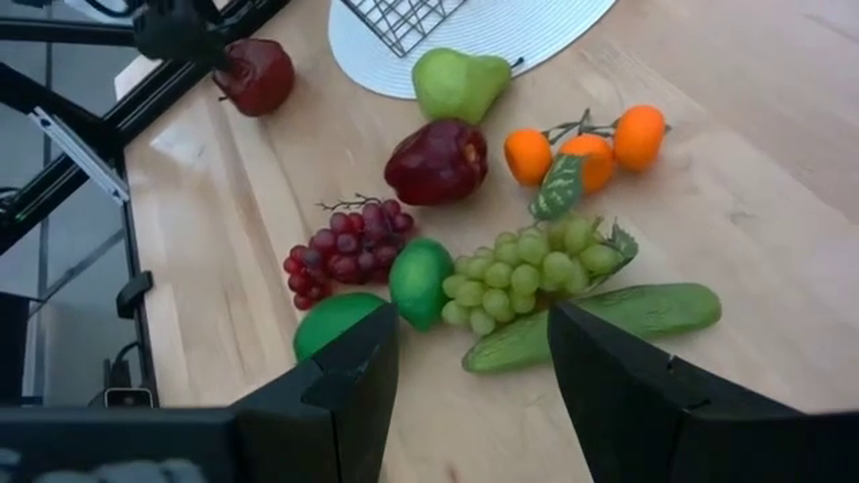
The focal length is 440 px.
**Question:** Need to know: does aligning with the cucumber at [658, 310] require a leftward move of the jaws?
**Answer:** no

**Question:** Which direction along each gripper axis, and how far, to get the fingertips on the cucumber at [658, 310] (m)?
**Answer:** right by 0.121 m, then down by 0.069 m, then forward by 0.126 m

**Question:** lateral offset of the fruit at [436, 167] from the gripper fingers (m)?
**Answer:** left by 0.007 m

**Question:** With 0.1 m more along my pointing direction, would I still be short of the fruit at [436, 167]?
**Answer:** yes

